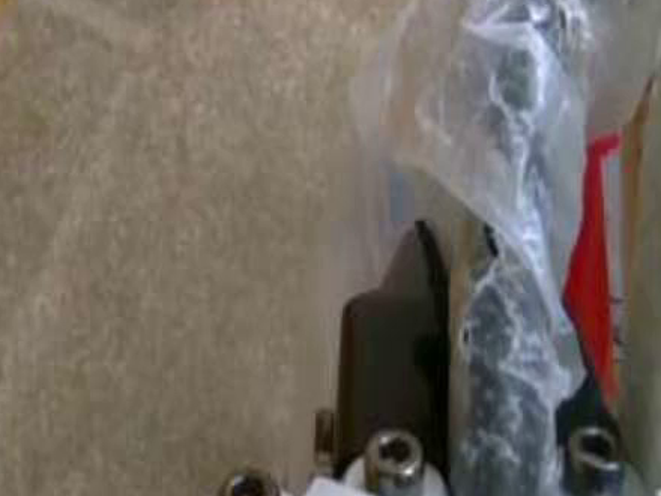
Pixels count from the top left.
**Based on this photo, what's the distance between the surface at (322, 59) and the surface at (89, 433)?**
272 mm

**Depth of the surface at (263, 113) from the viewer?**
555 mm

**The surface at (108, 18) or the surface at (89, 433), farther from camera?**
the surface at (108, 18)

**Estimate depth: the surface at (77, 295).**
482 mm

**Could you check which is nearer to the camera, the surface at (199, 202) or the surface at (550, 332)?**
the surface at (550, 332)

